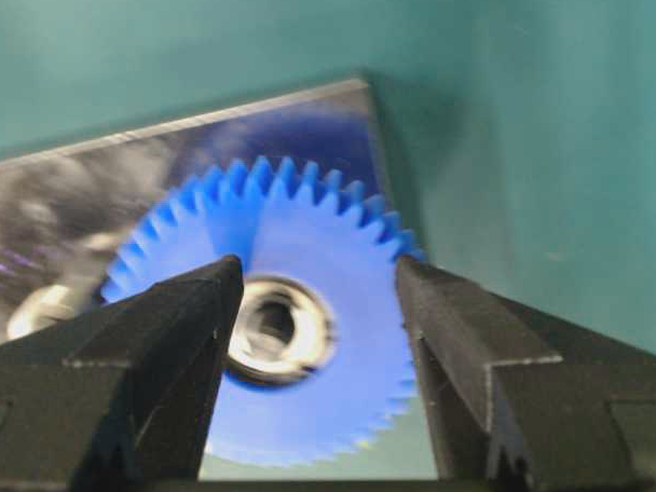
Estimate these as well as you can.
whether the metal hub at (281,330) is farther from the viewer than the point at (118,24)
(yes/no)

no

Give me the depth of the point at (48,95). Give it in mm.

230 millimetres

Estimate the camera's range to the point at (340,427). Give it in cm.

18.4 centimetres

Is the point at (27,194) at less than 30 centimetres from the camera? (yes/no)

yes

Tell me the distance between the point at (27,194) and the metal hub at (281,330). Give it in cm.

10.4 centimetres

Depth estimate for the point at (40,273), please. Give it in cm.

22.9 centimetres

